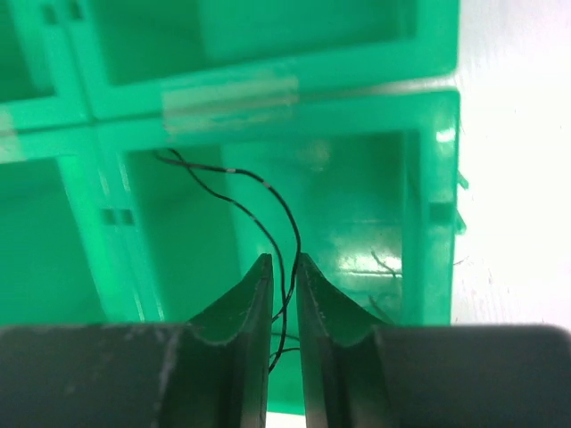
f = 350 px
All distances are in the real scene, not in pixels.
### The spot at pixel (192,94) to the spot at pixel (211,135), how far?
Approximately 1.4 cm

### Find the depth of the spot at pixel (211,135).
Approximately 11.2 cm

### Using depth, how far is the spot at pixel (119,216) from the spot at pixel (155,274)?
Approximately 2.7 cm

### distance from camera to the spot at pixel (119,216)?
Approximately 13.4 cm

